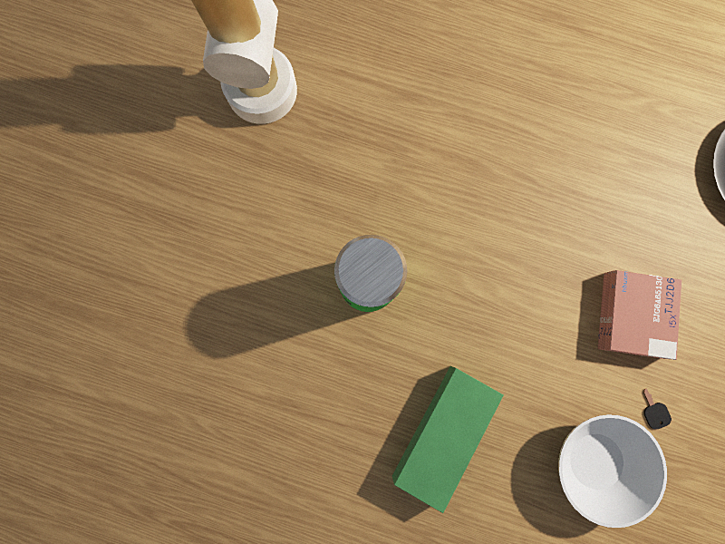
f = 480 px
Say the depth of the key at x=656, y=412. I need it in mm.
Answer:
531 millimetres
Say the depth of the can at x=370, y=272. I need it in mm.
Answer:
428 millimetres
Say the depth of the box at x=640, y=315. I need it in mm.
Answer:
520 millimetres
